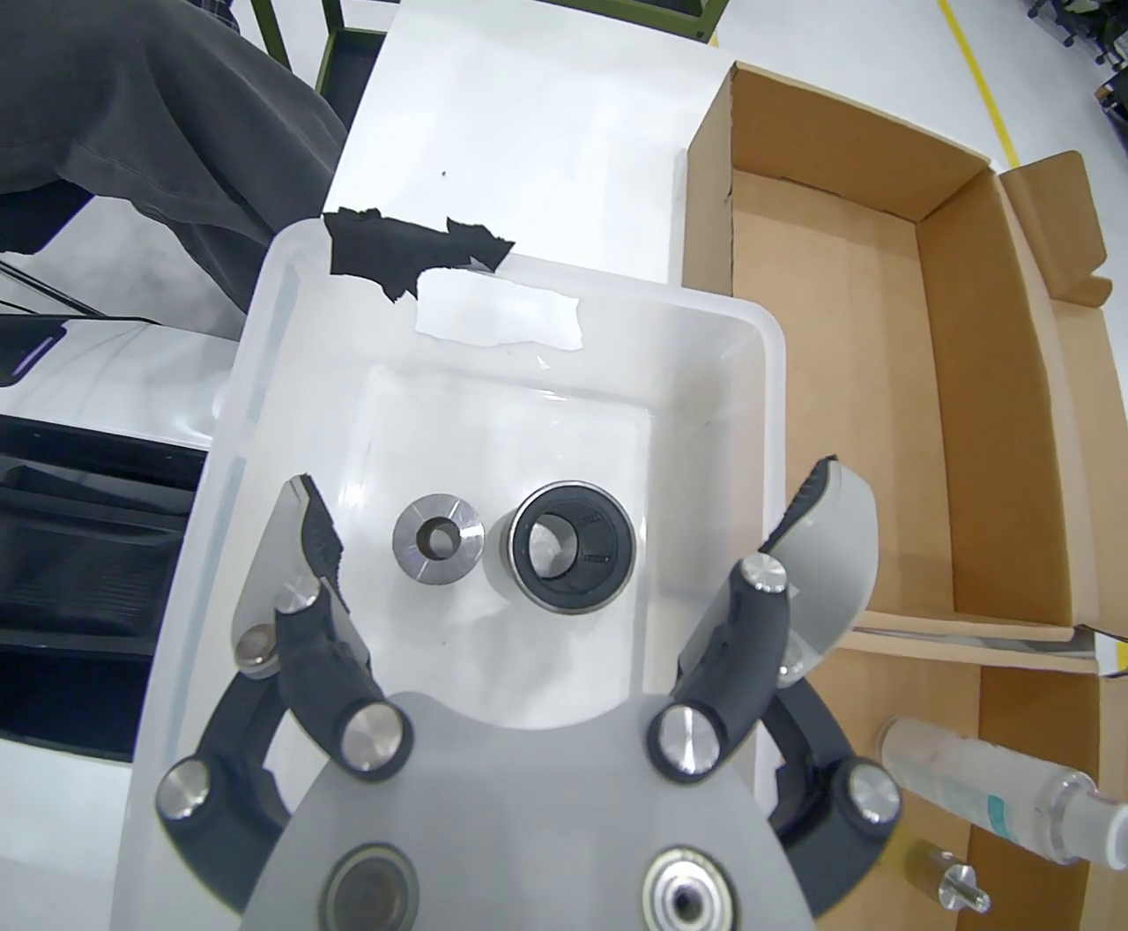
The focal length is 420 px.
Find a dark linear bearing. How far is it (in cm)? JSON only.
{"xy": [601, 567], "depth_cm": 17.7}
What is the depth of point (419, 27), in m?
0.301
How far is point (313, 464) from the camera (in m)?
0.221
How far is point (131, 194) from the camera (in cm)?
31.8
